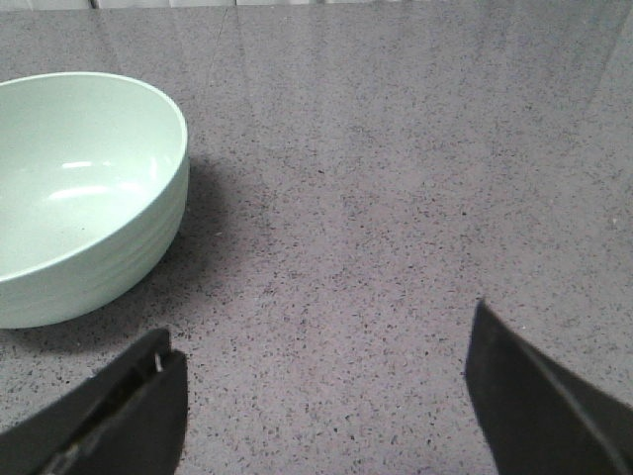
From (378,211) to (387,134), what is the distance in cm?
10.5

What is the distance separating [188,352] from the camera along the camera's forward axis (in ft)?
1.01

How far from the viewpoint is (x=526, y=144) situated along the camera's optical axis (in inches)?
17.49

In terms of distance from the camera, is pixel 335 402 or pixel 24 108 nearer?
pixel 335 402

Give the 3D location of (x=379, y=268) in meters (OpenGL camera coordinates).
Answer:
(0.048, -0.031, -0.351)

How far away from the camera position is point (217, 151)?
44.9 cm

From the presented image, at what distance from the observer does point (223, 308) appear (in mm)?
330

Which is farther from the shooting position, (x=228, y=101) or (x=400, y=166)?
(x=228, y=101)

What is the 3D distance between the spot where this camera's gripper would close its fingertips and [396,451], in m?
0.18

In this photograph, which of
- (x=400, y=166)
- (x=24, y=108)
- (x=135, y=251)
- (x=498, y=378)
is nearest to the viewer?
(x=498, y=378)

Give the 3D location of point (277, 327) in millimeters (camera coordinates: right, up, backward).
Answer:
(-23, -66, -319)

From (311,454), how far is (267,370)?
5.5cm

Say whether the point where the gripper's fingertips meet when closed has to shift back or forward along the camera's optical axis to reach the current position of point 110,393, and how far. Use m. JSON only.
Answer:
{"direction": "back", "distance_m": 0.033}

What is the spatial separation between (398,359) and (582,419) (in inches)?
9.30

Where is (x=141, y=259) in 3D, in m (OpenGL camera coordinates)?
(-0.100, -0.020, -0.286)

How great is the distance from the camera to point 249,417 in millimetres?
280

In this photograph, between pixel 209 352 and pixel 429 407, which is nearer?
pixel 429 407

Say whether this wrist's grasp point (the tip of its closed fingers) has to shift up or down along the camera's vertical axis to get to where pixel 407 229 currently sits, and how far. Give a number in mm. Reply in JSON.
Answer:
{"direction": "up", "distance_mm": 30}

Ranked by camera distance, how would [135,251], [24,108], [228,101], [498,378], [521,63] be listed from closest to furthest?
[498,378], [135,251], [24,108], [228,101], [521,63]

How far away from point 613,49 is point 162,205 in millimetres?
547

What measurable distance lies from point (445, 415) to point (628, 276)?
172 millimetres

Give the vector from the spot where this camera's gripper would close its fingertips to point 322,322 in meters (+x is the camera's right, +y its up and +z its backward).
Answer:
(0.003, -0.031, -0.205)

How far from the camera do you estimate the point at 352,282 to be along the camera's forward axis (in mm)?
343

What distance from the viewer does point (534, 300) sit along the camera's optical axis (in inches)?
12.94

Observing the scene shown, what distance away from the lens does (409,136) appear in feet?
1.50

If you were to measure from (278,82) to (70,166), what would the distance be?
0.772ft

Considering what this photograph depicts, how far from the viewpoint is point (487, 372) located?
10.2cm
